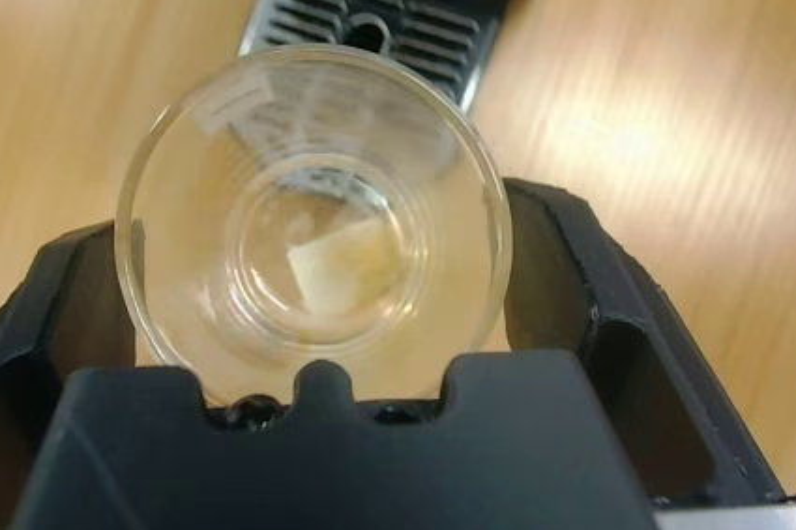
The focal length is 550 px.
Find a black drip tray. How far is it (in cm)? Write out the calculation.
Position in the image: (308, 4)
Edges: (257, 5), (484, 62)
Size in pixels = sqrt((484 - 257)**2 + (62 - 5)**2) = 234 px
True size ~ 8.2 cm
Depth = focal length * true size / size in pixels = 550 * 8.2 / 234 = 19.3 cm
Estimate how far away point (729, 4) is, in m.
0.203
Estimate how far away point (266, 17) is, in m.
0.196
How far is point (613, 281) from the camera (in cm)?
8.6
